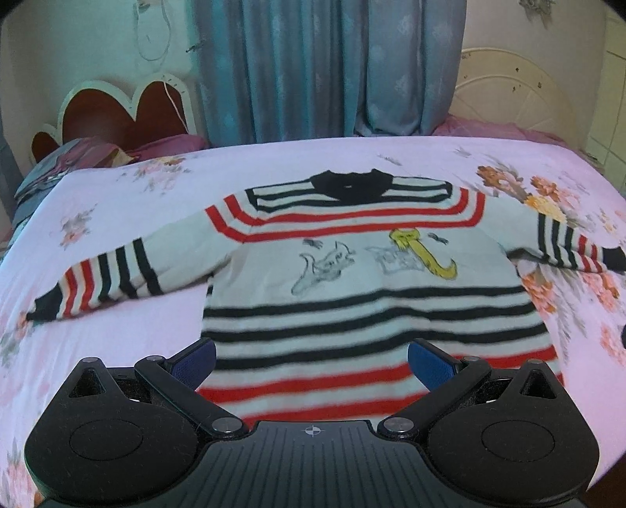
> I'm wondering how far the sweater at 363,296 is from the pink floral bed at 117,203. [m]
It's about 0.564 meters.
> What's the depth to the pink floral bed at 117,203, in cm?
About 53.7 centimeters from the camera.
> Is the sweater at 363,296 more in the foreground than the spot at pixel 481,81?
Yes.
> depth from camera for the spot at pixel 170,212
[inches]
It's 19.8 inches away.
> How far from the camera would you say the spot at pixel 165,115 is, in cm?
I'd say 145.7 centimeters.
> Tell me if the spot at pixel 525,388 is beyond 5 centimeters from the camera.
Yes.
